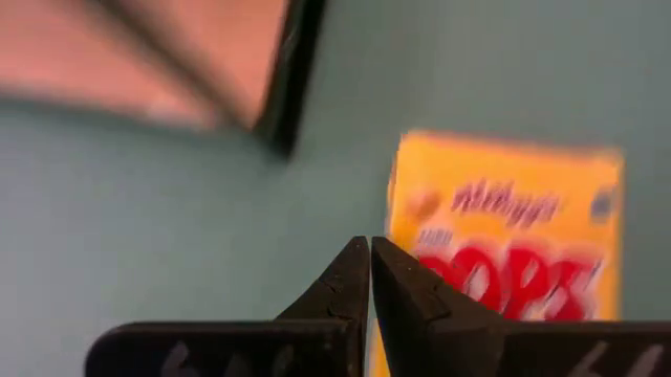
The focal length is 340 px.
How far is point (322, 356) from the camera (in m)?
0.036
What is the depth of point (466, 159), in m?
0.107
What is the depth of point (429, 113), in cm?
15.4
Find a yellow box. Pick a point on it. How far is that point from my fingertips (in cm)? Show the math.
Where the fingertips would meet: at (370, 251), depth ~ 11.0 cm
Yellow box: at (506, 208), depth ~ 10.4 cm
Ahead = object depth - fingertip depth = 10.4 - 11.0 = -0.6 cm
Right of the fingertips ~ 4.1 cm
Down from the fingertips ~ -1.4 cm
Straight-line distance = sqrt(ahead**2 + right**2 + down**2) = sqrt((-0.6)**2 + 4.1**2 + (-1.4)**2) = 4.4 cm
